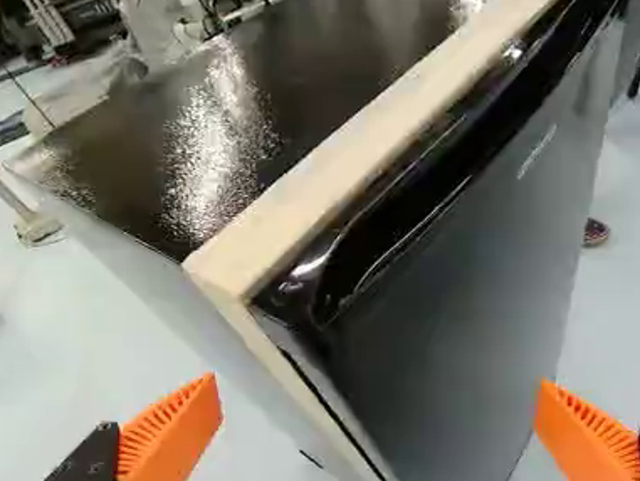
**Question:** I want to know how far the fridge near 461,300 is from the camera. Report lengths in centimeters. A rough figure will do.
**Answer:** About 28 centimeters.

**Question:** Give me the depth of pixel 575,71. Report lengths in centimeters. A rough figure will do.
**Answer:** About 31 centimeters.

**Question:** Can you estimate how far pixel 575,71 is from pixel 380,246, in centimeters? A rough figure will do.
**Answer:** About 24 centimeters.

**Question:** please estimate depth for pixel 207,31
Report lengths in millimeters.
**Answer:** About 2359 millimeters.

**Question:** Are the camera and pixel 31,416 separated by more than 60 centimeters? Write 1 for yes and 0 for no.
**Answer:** 1

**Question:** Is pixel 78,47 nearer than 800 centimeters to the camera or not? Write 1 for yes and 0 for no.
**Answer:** 1

